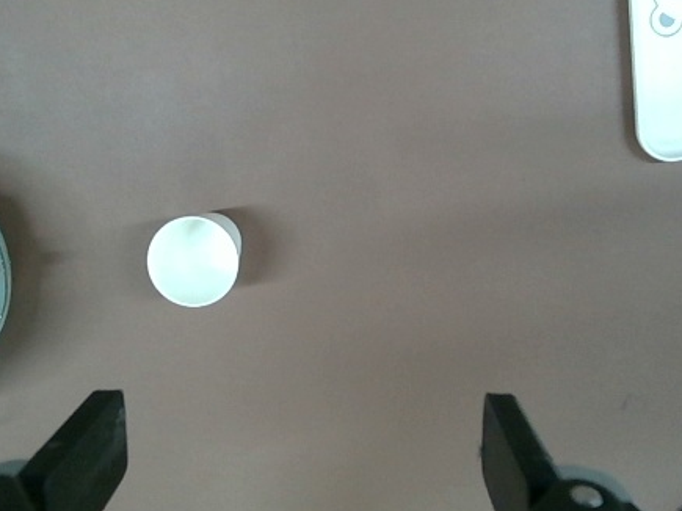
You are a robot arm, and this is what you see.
What forward distance along the gripper's pointing direction separates the fingertips from the cup at (192, 259)? around 13.6 inches
The gripper needs to line up with the cup at (192, 259); what side-to-side move does that take? left 4.6 inches
